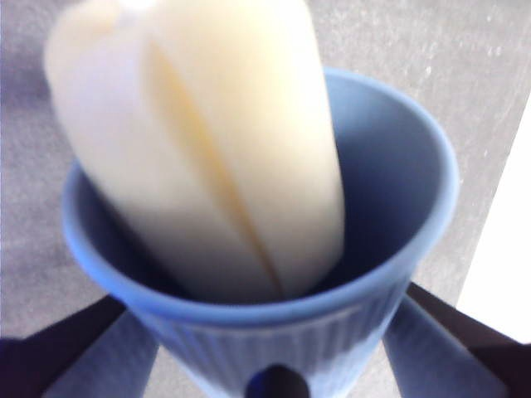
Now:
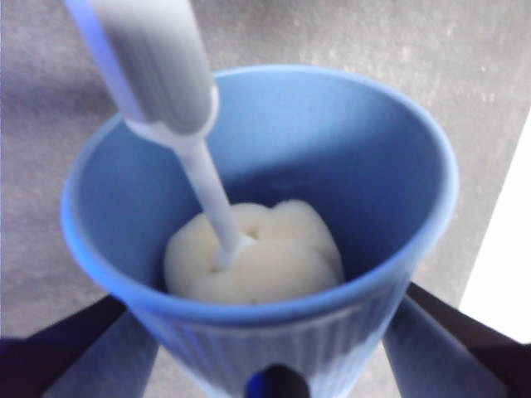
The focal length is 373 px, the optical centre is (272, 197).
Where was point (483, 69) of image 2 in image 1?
[488, 18]
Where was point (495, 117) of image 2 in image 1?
[502, 73]
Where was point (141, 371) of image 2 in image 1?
on the gripper
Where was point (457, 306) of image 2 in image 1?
[463, 273]
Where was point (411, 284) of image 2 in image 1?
on the gripper
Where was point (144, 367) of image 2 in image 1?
on the gripper
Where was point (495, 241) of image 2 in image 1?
[502, 206]
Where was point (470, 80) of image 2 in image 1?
[474, 30]
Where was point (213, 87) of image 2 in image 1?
out of view
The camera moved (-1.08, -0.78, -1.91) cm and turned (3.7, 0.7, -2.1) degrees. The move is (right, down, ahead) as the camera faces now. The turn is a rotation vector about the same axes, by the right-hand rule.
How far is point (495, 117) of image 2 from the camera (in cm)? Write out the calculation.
Same point in image 1: (502, 73)
Lens distortion: small
Without the rotation = (502, 73) rotated by (-3.7, -0.7, 2.1) degrees = (495, 108)
Parallax in y = 108 - 117 = -9 px, too small to triangulate
Depth ≈ 50.2 cm
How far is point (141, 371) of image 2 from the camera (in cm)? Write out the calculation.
Same point in image 1: it moves with the camera, so can't triangulate
Depth ≈ 10.4 cm
